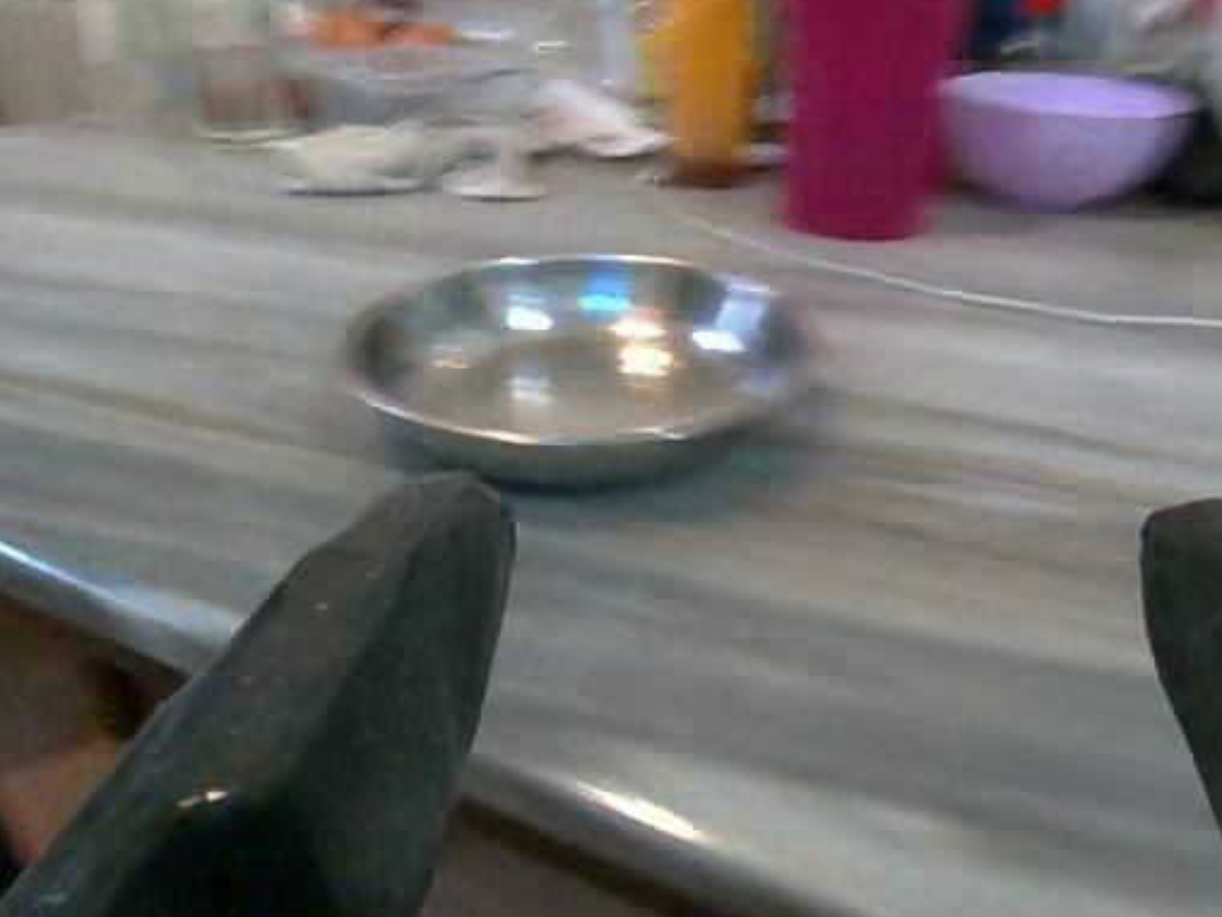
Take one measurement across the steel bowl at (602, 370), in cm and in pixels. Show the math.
Actual span ≈ 14.8 cm
Endpoints: (350, 370), (804, 370)
Span in the image = 804 - 350 = 454 px
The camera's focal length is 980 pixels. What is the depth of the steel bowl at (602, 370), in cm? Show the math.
Distance from the camera = focal length × actual span / span in the image = 980 × 14.8 / 454 = 31.9 cm
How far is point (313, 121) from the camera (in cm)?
69.0
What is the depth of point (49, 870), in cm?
5.5
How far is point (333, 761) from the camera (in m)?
0.062
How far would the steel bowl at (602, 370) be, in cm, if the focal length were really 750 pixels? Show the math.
Distance from the camera = focal length × actual span / span in the image = 750 × 14.8 / 454 = 24.4 cm
